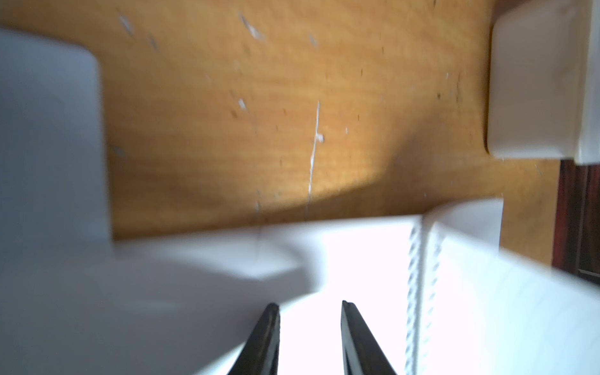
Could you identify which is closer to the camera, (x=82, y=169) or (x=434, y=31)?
(x=82, y=169)

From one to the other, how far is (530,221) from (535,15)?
0.32 metres

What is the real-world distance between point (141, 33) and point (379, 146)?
0.425ft

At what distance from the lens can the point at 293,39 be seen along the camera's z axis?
0.347 feet

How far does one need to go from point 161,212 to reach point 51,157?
3.2 cm

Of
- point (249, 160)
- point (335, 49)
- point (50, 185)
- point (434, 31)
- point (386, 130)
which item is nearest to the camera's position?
point (50, 185)

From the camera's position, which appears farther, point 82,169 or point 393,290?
point 393,290

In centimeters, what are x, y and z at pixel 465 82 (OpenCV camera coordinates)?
(16.2, -9.6, 20.7)

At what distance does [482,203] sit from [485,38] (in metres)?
0.17

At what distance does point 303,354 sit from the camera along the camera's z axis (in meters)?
0.12

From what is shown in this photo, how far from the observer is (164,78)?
0.08 meters

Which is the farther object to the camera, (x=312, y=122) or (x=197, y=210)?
(x=312, y=122)

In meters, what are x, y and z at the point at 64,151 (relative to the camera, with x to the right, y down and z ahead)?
(-0.071, -0.010, 0.066)

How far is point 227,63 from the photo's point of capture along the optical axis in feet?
0.30

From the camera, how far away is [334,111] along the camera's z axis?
0.12 metres

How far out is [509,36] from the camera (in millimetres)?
213

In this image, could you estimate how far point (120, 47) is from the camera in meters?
0.07

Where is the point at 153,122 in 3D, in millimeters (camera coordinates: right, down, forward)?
(-53, -22, 78)

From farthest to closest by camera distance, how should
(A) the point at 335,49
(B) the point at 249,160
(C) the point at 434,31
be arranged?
(C) the point at 434,31 → (A) the point at 335,49 → (B) the point at 249,160

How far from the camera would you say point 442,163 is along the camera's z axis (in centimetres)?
19.2

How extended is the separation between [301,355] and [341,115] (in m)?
0.13

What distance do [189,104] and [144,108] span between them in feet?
0.05

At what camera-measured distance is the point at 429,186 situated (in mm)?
180
